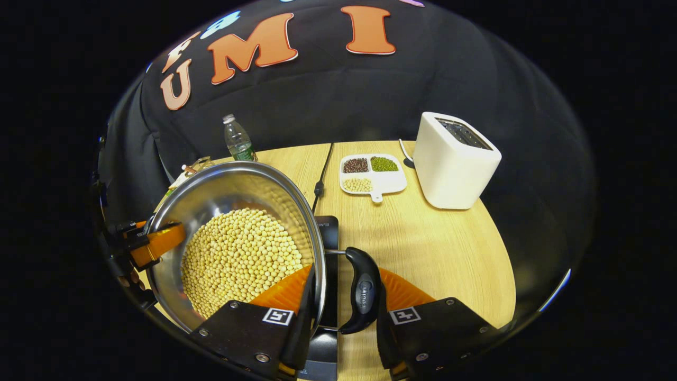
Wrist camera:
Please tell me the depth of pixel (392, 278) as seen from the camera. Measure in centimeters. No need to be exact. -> 11 centimeters
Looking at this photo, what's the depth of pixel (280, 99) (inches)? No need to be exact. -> 17 inches
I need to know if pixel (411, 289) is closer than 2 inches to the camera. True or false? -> False
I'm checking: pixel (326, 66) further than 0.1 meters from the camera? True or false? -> True
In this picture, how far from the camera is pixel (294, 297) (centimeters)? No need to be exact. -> 8 centimeters
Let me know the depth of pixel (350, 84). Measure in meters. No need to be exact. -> 0.39 meters
